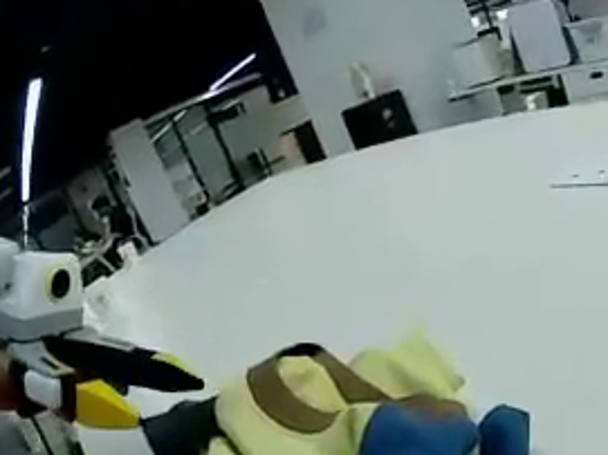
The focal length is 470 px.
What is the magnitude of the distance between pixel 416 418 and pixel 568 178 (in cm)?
46.9

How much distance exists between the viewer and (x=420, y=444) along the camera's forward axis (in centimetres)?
16.3

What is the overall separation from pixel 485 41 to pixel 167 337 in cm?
243.1

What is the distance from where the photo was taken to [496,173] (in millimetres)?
672

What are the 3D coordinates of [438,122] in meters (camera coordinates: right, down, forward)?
(0.801, -0.675, 2.820)

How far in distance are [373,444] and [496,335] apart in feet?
0.550

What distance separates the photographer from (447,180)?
75.3cm

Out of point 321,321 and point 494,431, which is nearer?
point 494,431

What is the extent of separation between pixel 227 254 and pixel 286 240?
0.180m

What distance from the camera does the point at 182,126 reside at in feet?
19.375

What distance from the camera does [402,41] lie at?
9.068 feet

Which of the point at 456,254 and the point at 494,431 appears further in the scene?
the point at 456,254

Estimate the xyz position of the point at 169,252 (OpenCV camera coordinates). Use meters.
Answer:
(-0.411, 0.062, 1.406)

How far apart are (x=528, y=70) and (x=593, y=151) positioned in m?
1.930

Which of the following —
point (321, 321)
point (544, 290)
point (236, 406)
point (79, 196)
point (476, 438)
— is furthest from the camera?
point (79, 196)

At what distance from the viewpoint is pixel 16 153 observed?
16.298ft

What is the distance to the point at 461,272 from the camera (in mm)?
413

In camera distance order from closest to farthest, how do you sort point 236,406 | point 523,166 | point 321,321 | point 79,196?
point 236,406, point 321,321, point 523,166, point 79,196

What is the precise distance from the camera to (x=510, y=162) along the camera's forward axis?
70.5 centimetres

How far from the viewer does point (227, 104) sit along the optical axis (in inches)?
232.97

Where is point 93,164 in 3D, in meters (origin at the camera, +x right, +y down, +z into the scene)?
(-2.740, -0.904, 5.698)

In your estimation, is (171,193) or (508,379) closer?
(508,379)

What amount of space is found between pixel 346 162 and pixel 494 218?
0.983 metres
